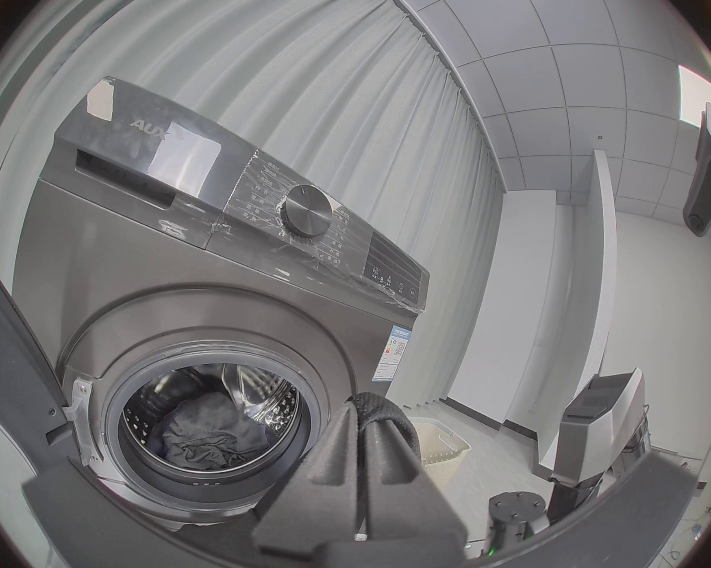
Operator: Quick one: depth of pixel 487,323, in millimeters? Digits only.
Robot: 2118
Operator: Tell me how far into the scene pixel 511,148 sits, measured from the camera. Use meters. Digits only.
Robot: 1.806
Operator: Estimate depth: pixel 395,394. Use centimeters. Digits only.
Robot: 146.2
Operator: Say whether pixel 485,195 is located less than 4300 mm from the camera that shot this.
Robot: yes
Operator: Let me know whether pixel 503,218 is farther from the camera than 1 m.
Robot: yes
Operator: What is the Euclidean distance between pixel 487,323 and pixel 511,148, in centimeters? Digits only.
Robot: 203.5
